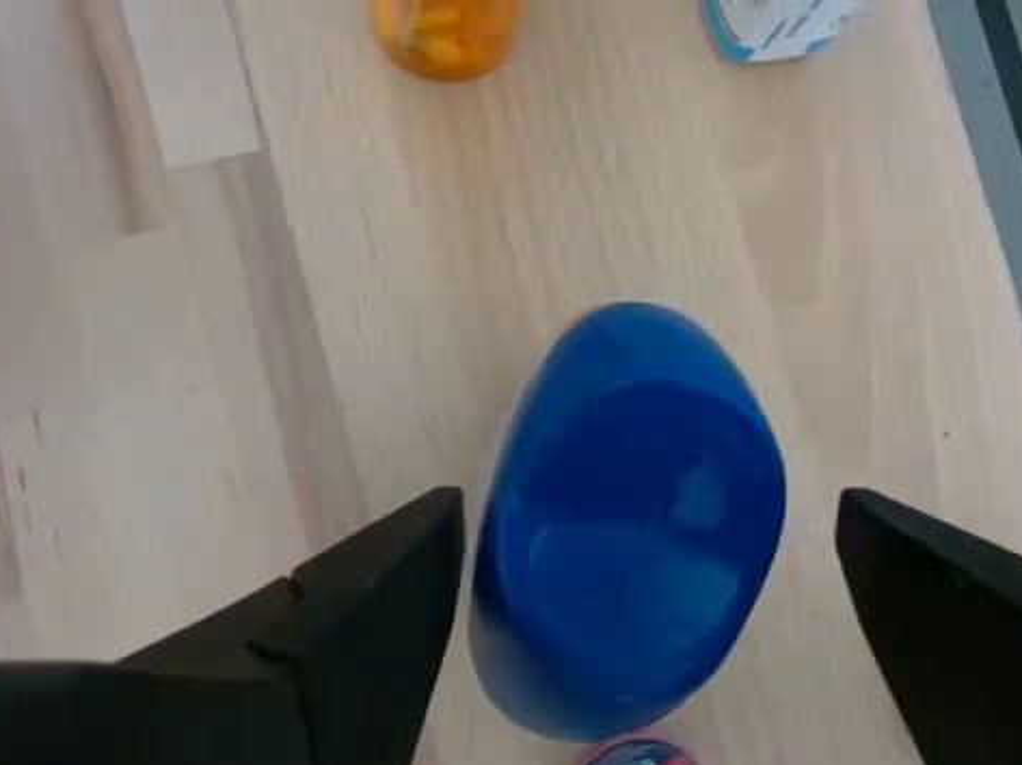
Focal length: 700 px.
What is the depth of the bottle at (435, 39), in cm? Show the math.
Actual span ≈ 3.5 cm
Opposite edges: (379, 39), (515, 39)
Apparent span = 515 - 379 = 136 px
Depth = focal length · actual span / apparent span = 700 · 3.5 / 136 = 18.0 cm
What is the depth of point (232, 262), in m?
0.31
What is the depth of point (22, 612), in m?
0.28
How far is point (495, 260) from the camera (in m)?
0.18
